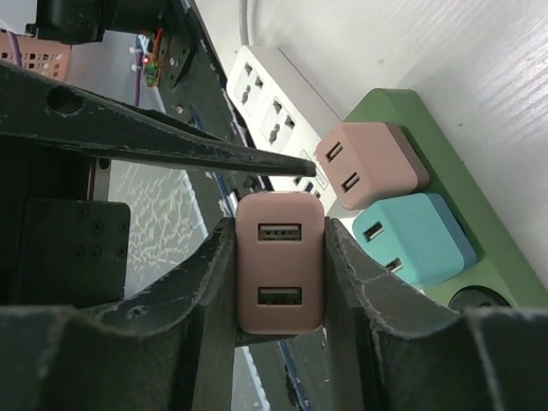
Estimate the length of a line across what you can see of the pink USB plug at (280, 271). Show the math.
Physical size ≈ 3.9 cm
Endpoints: (280, 192), (280, 335)
Size in pixels = 335 - 192 = 143 px
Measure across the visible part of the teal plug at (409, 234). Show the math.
Physical size ≈ 4.2 cm
Endpoints: (387, 199), (440, 283)
Size in pixels = sqrt((440 - 387)^2 + (283 - 199)^2) = 99 px
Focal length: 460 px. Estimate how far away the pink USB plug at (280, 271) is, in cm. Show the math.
Depth = focal length * physical size / size in pixels = 460 * 3.9 / 143 = 12.5 cm
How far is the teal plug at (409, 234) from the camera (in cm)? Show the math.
Depth = focal length * physical size / size in pixels = 460 * 4.2 / 99 = 19.5 cm
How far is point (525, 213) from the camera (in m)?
0.23
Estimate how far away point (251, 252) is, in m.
0.13
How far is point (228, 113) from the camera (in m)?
0.45
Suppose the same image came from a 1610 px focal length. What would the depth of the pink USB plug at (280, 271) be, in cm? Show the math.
Depth = focal length * physical size / size in pixels = 1610 * 3.9 / 143 = 43.9 cm
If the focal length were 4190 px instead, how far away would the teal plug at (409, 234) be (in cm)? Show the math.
Depth = focal length * physical size / size in pixels = 4190 * 4.2 / 99 = 177.8 cm
